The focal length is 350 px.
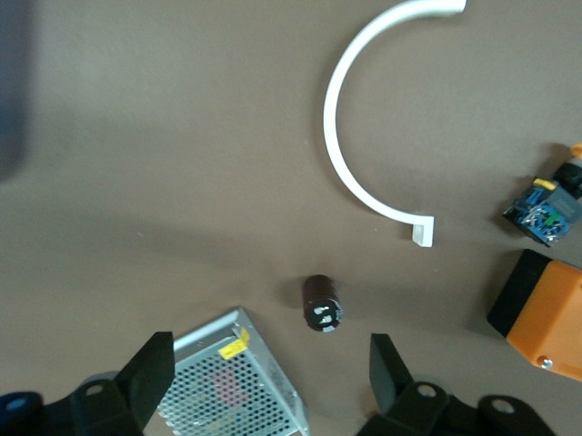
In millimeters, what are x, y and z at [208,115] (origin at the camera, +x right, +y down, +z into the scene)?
(-67, -84, 277)

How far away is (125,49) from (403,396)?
0.292 metres

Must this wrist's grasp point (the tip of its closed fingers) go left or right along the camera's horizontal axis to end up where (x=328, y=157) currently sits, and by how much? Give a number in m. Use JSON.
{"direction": "right", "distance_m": 0.038}

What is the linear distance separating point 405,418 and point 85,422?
82 mm

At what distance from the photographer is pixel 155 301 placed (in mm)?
315

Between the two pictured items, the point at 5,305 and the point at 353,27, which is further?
the point at 5,305

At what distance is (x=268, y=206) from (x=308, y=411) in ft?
0.677

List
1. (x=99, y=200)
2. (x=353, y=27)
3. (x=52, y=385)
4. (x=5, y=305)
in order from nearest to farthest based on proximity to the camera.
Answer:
(x=353, y=27) < (x=99, y=200) < (x=5, y=305) < (x=52, y=385)

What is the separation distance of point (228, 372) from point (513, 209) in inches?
10.60

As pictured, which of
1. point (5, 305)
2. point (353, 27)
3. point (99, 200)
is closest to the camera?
point (353, 27)

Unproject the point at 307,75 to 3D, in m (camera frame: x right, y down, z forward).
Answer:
(0.011, -0.113, 0.270)

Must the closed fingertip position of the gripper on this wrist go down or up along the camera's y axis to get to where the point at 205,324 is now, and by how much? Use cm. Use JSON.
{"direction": "down", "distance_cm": 3.1}

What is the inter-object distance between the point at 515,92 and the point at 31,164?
0.392 meters

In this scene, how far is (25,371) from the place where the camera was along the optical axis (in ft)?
1.088

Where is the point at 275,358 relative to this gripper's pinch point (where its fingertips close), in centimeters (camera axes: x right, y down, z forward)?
(-0.6, 6.5, 16.4)

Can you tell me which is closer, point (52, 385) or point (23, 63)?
point (23, 63)

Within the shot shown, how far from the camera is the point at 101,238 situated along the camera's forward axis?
0.301m

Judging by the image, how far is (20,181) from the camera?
0.947ft

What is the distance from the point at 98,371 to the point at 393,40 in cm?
38.9

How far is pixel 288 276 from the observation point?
309 mm

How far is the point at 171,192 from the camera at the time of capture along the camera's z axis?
11.48 inches

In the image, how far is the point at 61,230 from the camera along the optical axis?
0.980 ft

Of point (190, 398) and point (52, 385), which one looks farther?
point (52, 385)

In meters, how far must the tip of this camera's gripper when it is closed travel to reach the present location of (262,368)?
0.139

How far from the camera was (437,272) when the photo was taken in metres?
0.309

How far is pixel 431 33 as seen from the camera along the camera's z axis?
263 mm

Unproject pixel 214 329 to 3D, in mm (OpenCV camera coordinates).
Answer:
(-69, 93, 305)
